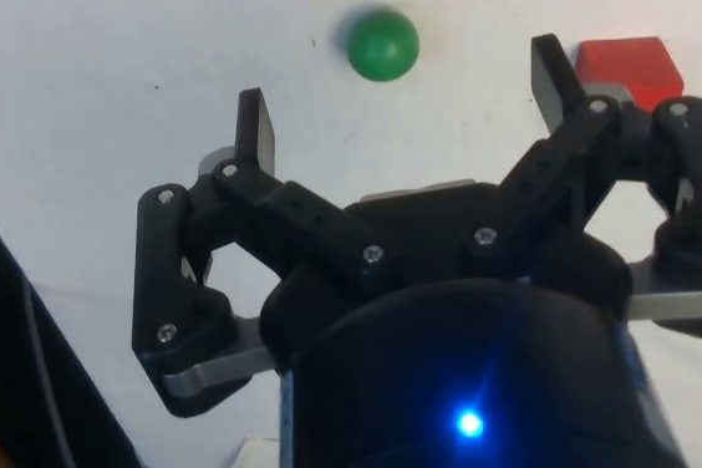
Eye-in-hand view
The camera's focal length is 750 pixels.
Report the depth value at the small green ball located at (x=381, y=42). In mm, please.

444 mm

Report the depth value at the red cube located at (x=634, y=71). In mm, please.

457 mm

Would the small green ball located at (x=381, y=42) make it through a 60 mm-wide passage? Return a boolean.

true

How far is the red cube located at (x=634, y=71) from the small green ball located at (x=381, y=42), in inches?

6.0 in

